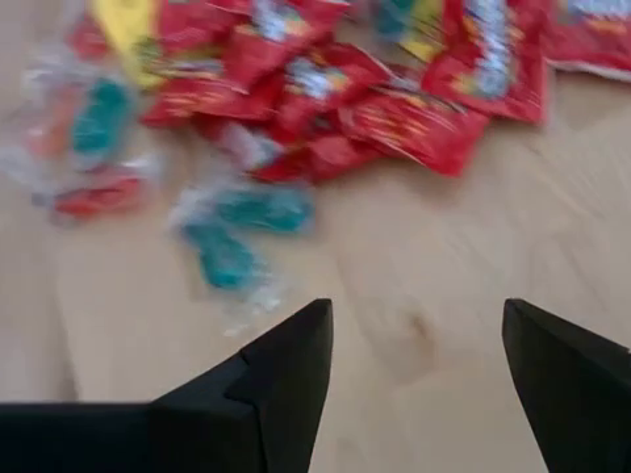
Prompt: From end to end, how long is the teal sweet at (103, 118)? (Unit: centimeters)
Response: 5.4 centimeters.

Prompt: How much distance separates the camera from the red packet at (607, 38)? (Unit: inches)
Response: 8.8 inches.

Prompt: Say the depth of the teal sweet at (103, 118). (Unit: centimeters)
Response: 23.6 centimeters.

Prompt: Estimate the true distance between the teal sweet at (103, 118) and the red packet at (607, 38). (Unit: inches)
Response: 11.0 inches.

